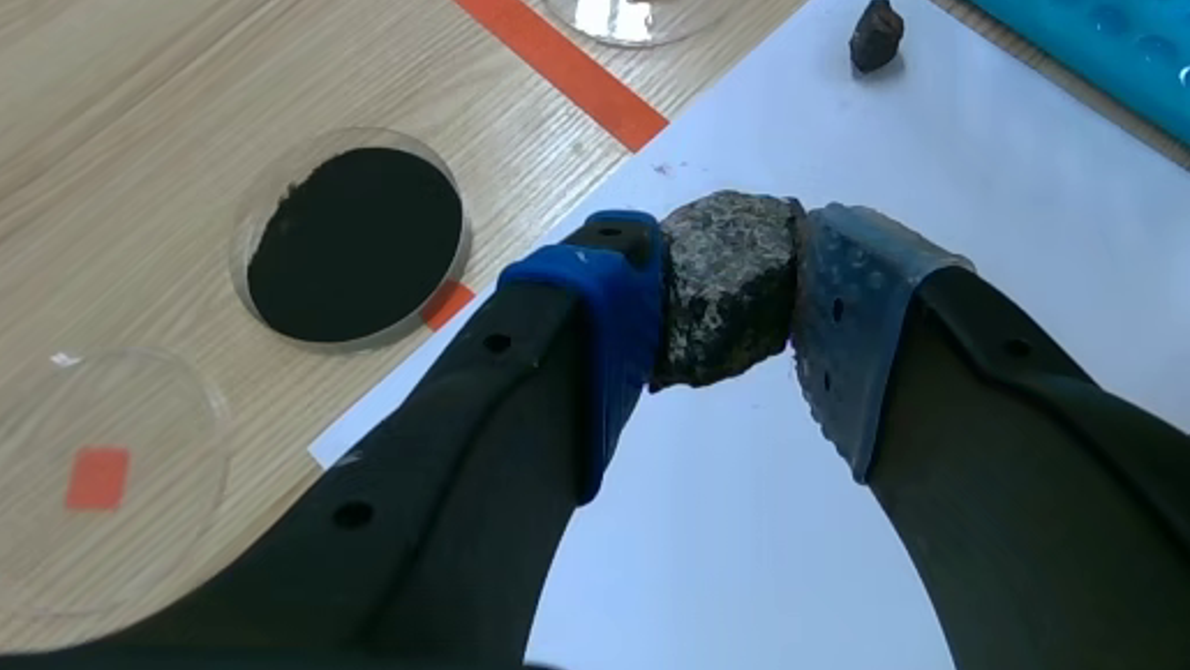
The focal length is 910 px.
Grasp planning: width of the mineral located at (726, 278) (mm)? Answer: Just about 20 millimeters.
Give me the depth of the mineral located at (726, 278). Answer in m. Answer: Its depth is about 0.14 meters.
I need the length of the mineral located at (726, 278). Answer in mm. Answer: That's around 30 millimeters.
